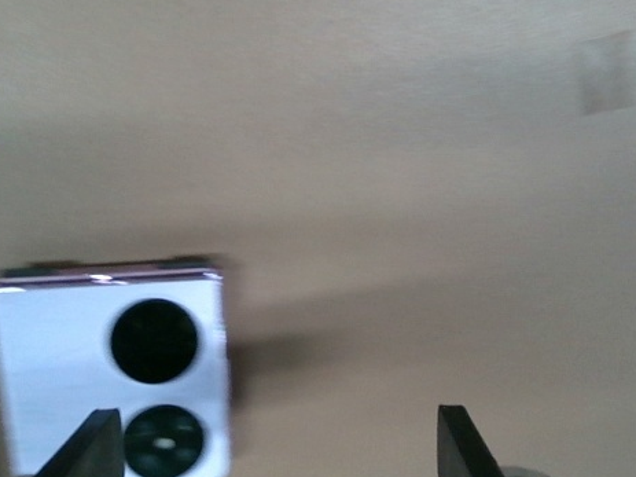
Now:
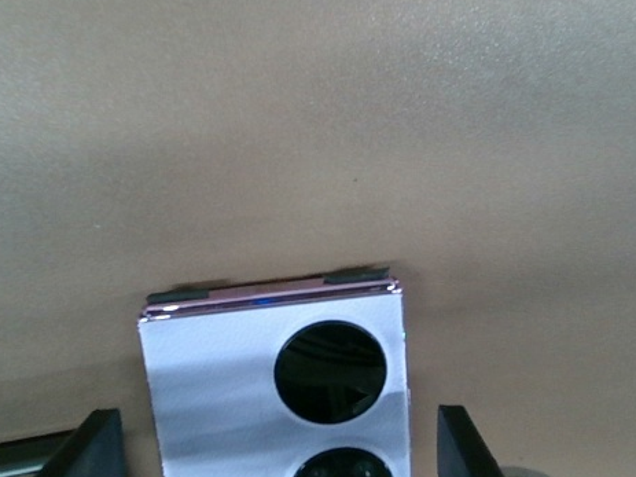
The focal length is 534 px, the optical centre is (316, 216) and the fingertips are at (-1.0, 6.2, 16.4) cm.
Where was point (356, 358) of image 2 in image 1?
[175, 329]
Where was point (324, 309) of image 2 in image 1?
[150, 289]
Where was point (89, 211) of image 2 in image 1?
out of view
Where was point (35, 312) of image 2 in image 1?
out of view
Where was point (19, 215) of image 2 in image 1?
out of view
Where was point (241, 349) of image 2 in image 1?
[77, 319]
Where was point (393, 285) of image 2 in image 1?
[212, 272]
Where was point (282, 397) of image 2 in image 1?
[113, 360]
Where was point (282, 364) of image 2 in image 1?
[113, 332]
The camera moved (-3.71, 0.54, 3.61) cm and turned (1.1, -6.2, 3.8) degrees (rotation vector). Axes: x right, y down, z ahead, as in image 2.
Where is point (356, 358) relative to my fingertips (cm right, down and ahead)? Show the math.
Match in image 1: (175, 329)
Lens distortion: small
Without the rotation = (175, 329) rotated by (-1.1, 6.2, -3.8) degrees = (243, 344)
Parallax in x = 243 - 356 = -113 px
Pixels from centre = 243 - 316 = -73 px
Depth = (focal length * move right - pixels from centre * move ahead) / parallax = (534 * (-3.71) - (-73) * 3.61) / (-113) = (-1981.14 - (-263.53)) / (-113) = -1717.61 / (-113) = 15.2 cm
Right of the camera = (x - centre x) * depth / focal length = (356 - 316) * 15.2 / 534 = 1.1 cm
Down from the camera = (y - centre y) * depth / focal length = (358 - 216) * 15.2 / 534 = 4.0 cm
Offset = (right, down, depth) - fingertips = (1.1, 4.0, 15.2) - (-1.0, 6.2, 16.4) = (2.1, -2.2, -1.2) cm
Between the fingers? no
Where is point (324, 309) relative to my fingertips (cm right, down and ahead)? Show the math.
Match in image 1: (150, 289)
Lens distortion: small
Without the rotation = (150, 289) rotated by (-1.1, 6.2, -3.8) degrees = (216, 306)
Parallax in x = 216 - 324 = -108 px
Pixels from centre = 216 - 316 = -100 px
Depth = (focal length * move right - pixels from centre * move ahead) / parallax = (534 * (-3.71) - (-100) * 3.61) / (-108) = (-1981.14 - (-361)) / (-108) = -1620.14 / (-108) = 15.0 cm
Right of the camera = (x - centre x) * depth / focal length = (324 - 316) * 15.0 / 534 = 0.2 cm
Down from the camera = (y - centre y) * depth / focal length = (309 - 216) * 15.0 / 534 = 2.6 cm
Offset = (right, down, depth) - fingertips = (0.2, 2.6, 15.0) - (-1.0, 6.2, 16.4) = (1.2, -3.6, -1.4) cm
Between the fingers? no
